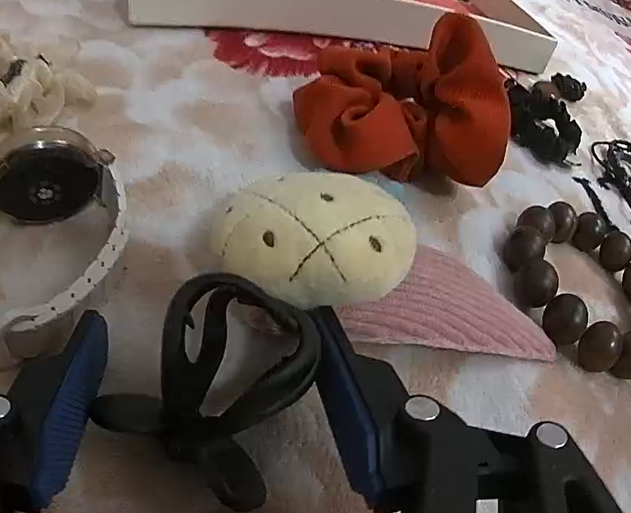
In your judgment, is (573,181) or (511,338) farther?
(573,181)

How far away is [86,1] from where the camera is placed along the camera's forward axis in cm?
24.2

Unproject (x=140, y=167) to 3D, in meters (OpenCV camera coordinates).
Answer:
(-0.068, -0.035, 0.170)

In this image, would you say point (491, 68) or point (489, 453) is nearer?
point (489, 453)

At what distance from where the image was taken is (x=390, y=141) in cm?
17.4

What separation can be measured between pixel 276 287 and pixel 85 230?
75mm

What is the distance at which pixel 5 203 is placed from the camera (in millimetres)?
129

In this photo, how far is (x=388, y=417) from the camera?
83 mm

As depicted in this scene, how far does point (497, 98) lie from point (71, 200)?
6.43 inches

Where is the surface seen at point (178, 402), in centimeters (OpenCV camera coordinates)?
(-2.9, 3.3, 9.7)

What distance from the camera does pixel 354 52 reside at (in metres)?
0.189

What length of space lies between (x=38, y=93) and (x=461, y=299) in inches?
6.92

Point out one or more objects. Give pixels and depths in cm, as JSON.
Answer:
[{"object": "white-strapped round watch", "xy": [40, 207], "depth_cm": 13.6}, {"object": "pink fabric leaf", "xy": [446, 312], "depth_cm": 13.7}]

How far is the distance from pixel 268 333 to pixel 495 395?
77mm

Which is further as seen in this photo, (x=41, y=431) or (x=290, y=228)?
(x=290, y=228)

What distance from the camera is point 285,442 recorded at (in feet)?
0.391

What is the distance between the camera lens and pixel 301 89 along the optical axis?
0.197 meters

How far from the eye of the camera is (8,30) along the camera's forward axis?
203 mm
